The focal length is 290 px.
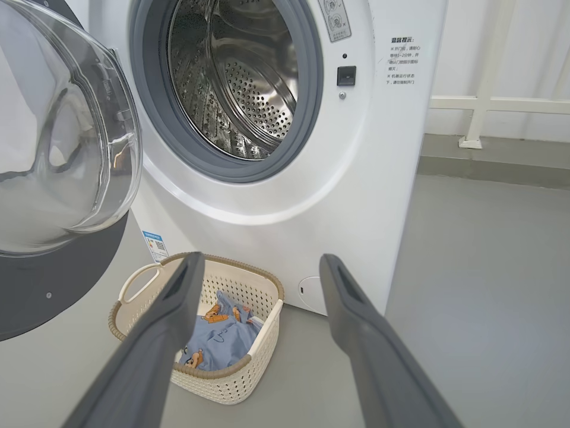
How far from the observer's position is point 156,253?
72.7 centimetres

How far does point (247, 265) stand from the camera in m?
0.569

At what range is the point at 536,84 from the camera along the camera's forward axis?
3.223 ft

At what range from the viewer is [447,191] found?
1015 mm

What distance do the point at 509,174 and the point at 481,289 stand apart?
0.541m

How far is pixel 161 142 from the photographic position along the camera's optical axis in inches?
20.82

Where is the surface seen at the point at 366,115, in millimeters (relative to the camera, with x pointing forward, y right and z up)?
(371, 98, 120)

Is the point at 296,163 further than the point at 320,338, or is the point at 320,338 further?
the point at 320,338

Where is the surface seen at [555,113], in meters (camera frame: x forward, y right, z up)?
(1.050, 0.907, 0.337)

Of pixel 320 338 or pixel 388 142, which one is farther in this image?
pixel 320 338

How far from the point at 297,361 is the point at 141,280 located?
1.081 feet

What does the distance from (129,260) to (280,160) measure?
0.614 m

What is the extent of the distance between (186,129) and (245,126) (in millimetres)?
250

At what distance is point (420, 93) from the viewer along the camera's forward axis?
328mm

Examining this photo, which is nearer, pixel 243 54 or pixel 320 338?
pixel 320 338

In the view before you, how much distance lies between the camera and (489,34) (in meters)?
0.940

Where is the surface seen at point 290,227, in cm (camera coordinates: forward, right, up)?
(50.1, 0.7, -2.3)

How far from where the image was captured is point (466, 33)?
0.961m

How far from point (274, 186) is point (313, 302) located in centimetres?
24.5

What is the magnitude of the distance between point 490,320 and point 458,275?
4.84 inches

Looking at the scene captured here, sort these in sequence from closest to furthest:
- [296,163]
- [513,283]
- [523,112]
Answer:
[296,163]
[513,283]
[523,112]

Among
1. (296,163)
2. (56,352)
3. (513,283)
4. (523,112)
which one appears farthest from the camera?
(523,112)

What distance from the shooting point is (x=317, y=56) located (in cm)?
35.8
